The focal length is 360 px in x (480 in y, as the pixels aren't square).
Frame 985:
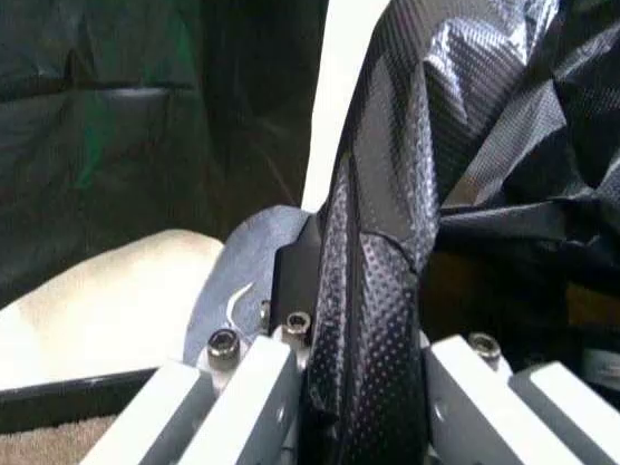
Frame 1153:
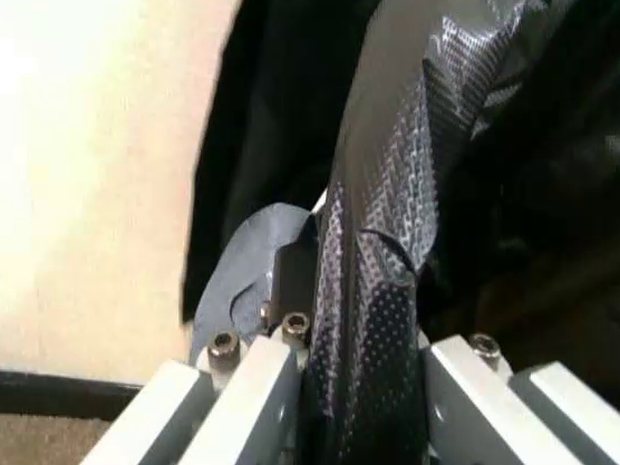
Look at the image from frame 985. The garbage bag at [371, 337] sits 8.2 centimeters from the camera.
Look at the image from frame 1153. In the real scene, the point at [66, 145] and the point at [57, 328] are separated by 17.2 centimeters, point to point.
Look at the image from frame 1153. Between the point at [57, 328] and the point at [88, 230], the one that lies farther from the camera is the point at [57, 328].
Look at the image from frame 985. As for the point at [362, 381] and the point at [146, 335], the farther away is the point at [146, 335].
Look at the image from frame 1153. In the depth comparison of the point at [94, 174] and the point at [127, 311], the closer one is the point at [94, 174].
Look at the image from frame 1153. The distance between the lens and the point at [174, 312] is 38.5 centimeters.
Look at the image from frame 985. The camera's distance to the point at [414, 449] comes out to 8.1 centimeters.
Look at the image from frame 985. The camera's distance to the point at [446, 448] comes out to 8.0 centimeters.
